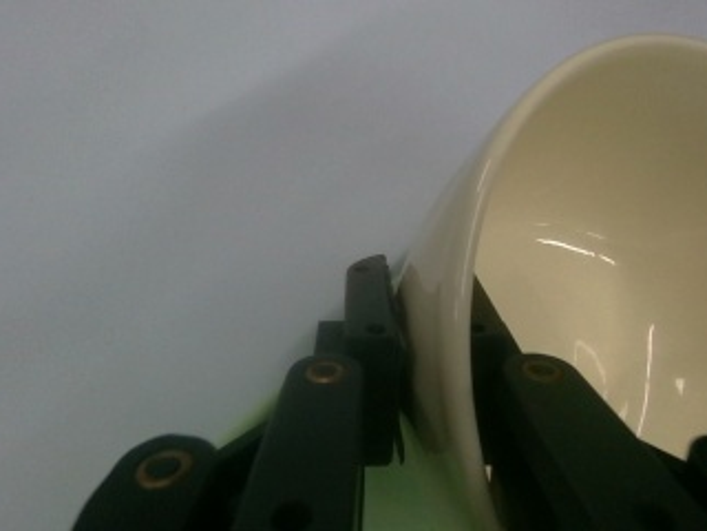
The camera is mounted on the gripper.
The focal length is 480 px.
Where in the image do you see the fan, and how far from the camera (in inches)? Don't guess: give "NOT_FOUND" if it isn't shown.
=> NOT_FOUND
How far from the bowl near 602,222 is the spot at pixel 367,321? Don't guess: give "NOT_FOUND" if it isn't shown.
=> Around 3.4 in
